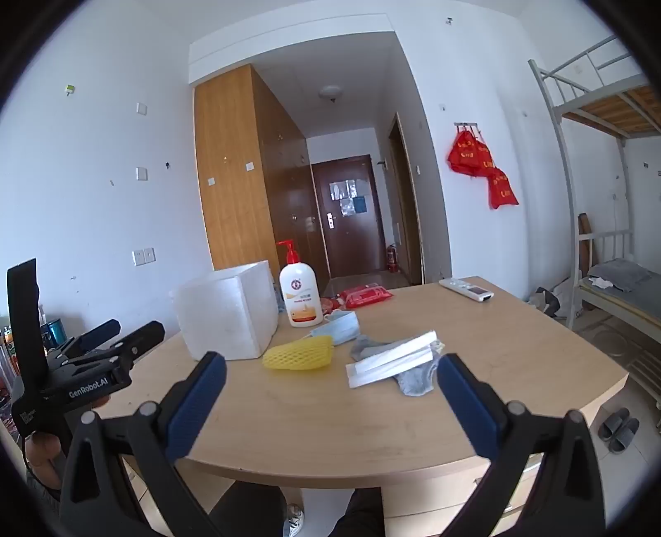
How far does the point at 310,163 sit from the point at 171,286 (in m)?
3.438

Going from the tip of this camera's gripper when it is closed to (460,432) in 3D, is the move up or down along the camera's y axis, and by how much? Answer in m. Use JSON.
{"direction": "down", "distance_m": 0.120}

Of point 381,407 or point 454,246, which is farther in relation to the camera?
point 454,246

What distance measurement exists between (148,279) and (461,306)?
1.549 metres

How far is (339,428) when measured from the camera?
0.254 metres

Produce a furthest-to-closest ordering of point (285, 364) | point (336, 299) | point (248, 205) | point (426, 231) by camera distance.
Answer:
1. point (426, 231)
2. point (248, 205)
3. point (336, 299)
4. point (285, 364)

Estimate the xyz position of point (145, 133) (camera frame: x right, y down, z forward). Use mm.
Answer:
(-1240, -988, 1128)

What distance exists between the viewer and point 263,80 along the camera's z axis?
6.174 feet

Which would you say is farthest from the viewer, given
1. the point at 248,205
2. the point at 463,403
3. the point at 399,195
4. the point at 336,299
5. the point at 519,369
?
the point at 399,195

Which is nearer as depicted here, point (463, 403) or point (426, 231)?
point (463, 403)

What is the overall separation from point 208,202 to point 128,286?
3.437ft

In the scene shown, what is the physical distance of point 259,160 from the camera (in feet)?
5.704

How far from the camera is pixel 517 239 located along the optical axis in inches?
61.86

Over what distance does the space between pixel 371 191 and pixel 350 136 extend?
1.087 metres

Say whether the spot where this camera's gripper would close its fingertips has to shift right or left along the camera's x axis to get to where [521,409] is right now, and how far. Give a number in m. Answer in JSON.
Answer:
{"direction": "right", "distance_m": 0.064}

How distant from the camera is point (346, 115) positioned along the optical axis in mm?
3183

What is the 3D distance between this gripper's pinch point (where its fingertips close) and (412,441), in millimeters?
171

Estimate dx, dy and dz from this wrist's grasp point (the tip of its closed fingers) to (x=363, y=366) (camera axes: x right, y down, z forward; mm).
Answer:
(44, 81, 208)

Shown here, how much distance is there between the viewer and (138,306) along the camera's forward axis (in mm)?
1114

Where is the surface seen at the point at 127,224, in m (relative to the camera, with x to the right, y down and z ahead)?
(-1.155, -0.323, 1.067)

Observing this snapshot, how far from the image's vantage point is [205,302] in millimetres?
431

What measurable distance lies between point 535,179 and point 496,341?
198.4 centimetres

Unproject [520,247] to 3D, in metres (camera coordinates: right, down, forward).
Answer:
(1.500, -0.271, 1.582)

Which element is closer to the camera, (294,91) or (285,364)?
(285,364)

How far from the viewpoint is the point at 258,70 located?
1.671m

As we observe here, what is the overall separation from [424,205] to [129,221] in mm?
2249

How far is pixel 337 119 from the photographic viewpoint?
3298 mm
